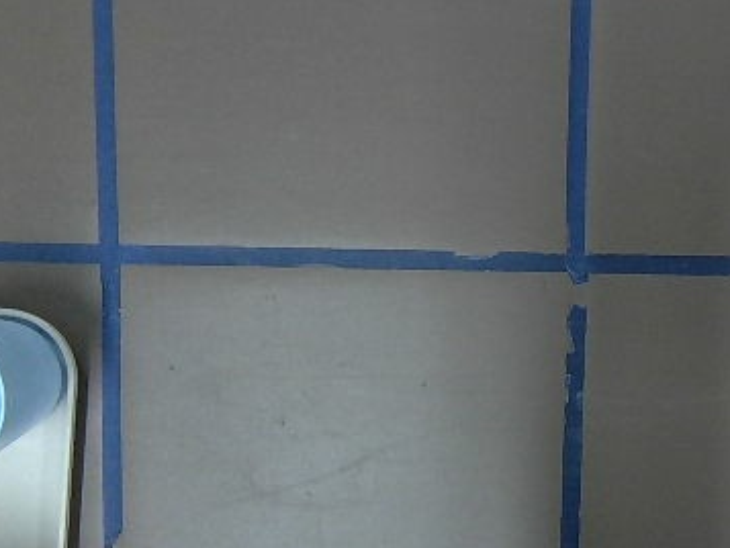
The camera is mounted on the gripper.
Q: Where along the depth axis is the spot at (716, 187), counting from the camera in cm?
A: about 46.9 centimetres
Q: How far is the spot at (457, 21) from where the picture was taken in cm?
A: about 48.2 centimetres
Q: What distance is there between the spot at (692, 391) and the spot at (217, 285) in cm?
A: about 25.1 centimetres
Q: Depth estimate for the spot at (692, 391), please. Use cm.
A: about 47.3 centimetres
